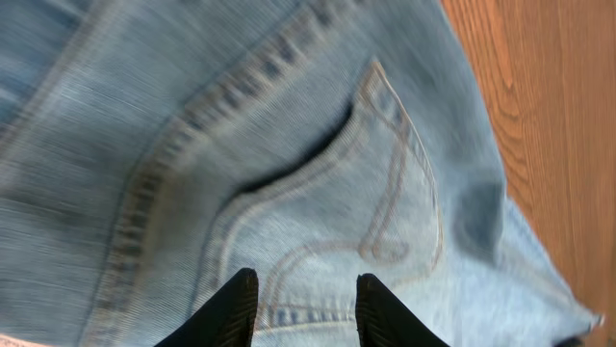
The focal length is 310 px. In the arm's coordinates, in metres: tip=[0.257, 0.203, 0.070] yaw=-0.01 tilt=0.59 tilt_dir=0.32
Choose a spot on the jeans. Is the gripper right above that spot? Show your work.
Jeans: at (238, 134)
Where the gripper would land: (221, 200)
Gap right in the picture ≈ 0.011 m
Gap up in the picture ≈ 0.035 m
Picture right, in the arm's axes = (cos(yaw), sin(yaw)) = (cos(-0.01), sin(-0.01)) = (1.000, -0.010)
Picture up, in the arm's axes = (-sin(yaw), cos(yaw)) = (0.010, 1.000)
Move = gap right × picture right + gap up × picture up = 0.011 × (1.000, -0.010) + 0.035 × (0.010, 1.000) = (0.011, 0.035) m
Goal = tip + move = (0.257, 0.203) + (0.011, 0.035) = (0.268, 0.238) m
Length of the move = √(0.011² + 0.035²) = 0.037 m
Lined up (within 0.02 m)? 0.037 ≥ 0.02, so no
